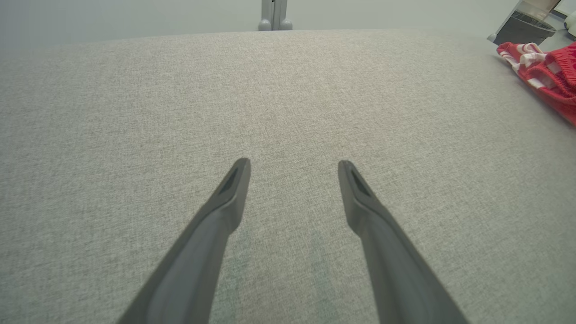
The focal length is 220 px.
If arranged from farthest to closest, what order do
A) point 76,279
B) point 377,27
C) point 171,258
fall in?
point 377,27, point 76,279, point 171,258

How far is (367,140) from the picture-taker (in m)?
0.203

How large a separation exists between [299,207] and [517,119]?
317 mm

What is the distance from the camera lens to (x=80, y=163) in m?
0.156

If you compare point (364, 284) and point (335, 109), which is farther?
point (335, 109)

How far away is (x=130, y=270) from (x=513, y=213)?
0.298 meters

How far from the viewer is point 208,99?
0.695 feet

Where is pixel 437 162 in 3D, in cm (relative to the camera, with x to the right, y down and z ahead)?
(13.9, 0.7, 20.0)

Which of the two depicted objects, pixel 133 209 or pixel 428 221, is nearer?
pixel 133 209

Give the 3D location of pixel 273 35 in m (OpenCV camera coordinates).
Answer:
(-0.022, -0.180, 0.328)

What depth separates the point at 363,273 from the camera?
140 mm

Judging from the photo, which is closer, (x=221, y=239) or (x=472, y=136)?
(x=221, y=239)

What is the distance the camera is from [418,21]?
0.808m

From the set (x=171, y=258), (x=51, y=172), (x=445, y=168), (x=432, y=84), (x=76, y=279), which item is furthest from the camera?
(x=432, y=84)

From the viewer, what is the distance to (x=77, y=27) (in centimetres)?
51.4

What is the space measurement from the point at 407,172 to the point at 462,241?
2.54 inches

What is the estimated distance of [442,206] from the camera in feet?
0.573

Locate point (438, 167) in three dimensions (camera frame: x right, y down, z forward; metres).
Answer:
(0.137, 0.012, 0.196)

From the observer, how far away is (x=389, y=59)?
0.307 meters

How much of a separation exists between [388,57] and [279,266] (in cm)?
31.1

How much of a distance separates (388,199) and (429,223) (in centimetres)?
3.5

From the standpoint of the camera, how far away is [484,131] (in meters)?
0.238

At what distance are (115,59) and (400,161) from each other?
12.75 inches
